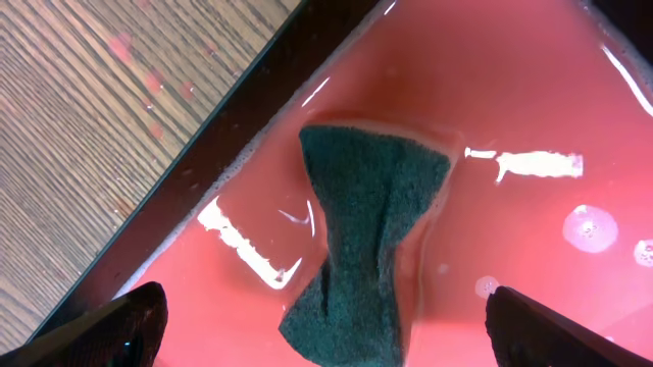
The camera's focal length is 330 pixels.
Prompt: What's the distance from the claw tips to the dark green sponge at (372, 240)? I need it in centimetres. Number only.
Response: 2.5

Prompt: How far forward until the jaws are level with the red dark-rimmed tray at (531, 92)? I need it in centimetres. Number only.
Response: 4.3

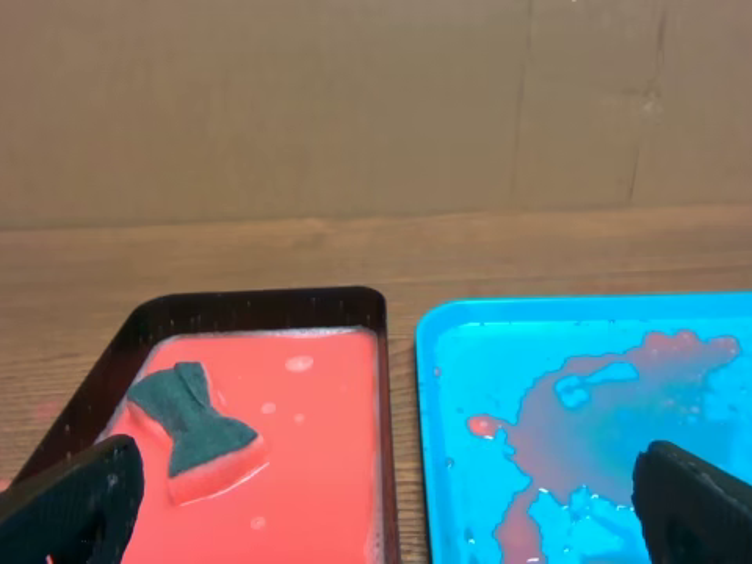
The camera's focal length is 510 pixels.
Prompt: What's the distance from the claw tips to the red tray at (310, 423)? I need it in centimetres. Number only.
Response: 24.0

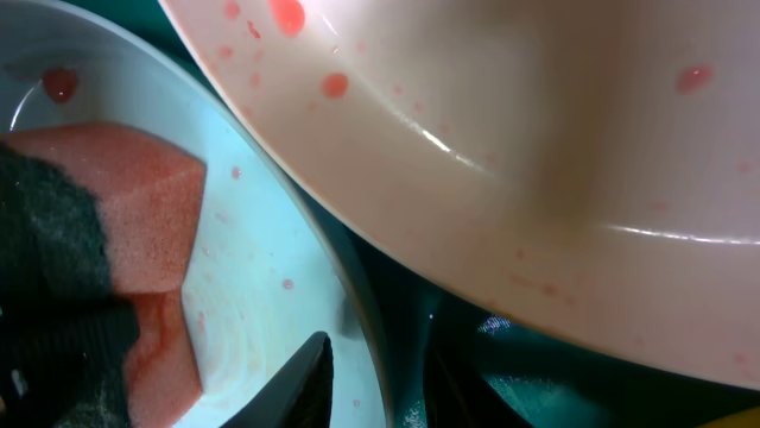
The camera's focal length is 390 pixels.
Prompt: What's the distance from the claw tips to the white plate at (536, 142)? I need it in centimetres. Number only.
Response: 6.2

